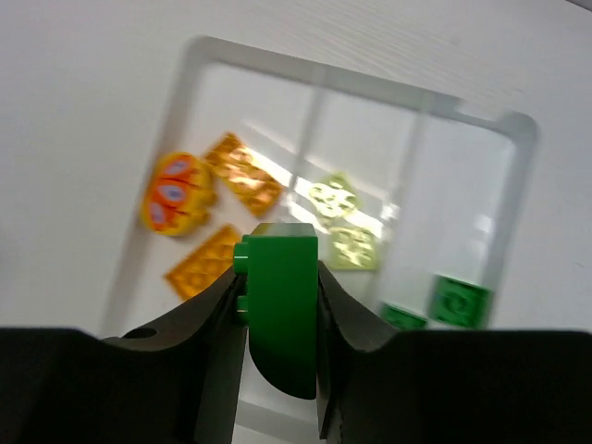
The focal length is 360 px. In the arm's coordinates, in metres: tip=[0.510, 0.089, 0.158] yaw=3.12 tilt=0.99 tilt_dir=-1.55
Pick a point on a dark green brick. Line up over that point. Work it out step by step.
Dark green brick: at (281, 314)
Going straight down, the gripper lands at: (280, 267)
Offset right in the picture ≈ 0.005 m
Offset up in the picture ≈ -0.013 m
Picture right, in the arm's axes = (cos(yaw), sin(yaw)) = (cos(3.12), sin(3.12)) = (-1.000, 0.022)
Picture up, in the arm's axes = (-sin(yaw), cos(yaw)) = (-0.022, -1.000)
Move = offset right × picture right + offset up × picture up = 0.005 × (-1.000, 0.022) + (-0.013) × (-0.022, -1.000) = (-0.005, 0.013) m
Goal = tip + move = (0.510, 0.089) + (-0.005, 0.013) = (0.505, 0.102) m
Distance to move = √((-0.005)² + 0.013²) = 0.014 m
Lined up already (within 0.02 m)? 0.014 < 0.02, so yes
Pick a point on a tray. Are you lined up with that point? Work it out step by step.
Tray: at (305, 70)
Going straight down, the gripper lands at: (280, 267)
Offset right in the picture ≈ 0.005 m
Offset up in the picture ≈ 0.147 m
Picture right, in the arm's axes = (cos(yaw), sin(yaw)) = (cos(3.12), sin(3.12)) = (-1.000, 0.022)
Picture up, in the arm's axes = (-sin(yaw), cos(yaw)) = (-0.022, -1.000)
Move = offset right × picture right + offset up × picture up = 0.005 × (-1.000, 0.022) + 0.147 × (-0.022, -1.000) = (-0.008, -0.147) m
Goal = tip + move = (0.510, 0.089) + (-0.008, -0.147) = (0.502, -0.058) m
Distance to move = √((-0.008)² + (-0.147)²) = 0.147 m
Lined up (within 0.02 m)? 0.147 ≥ 0.02, so no
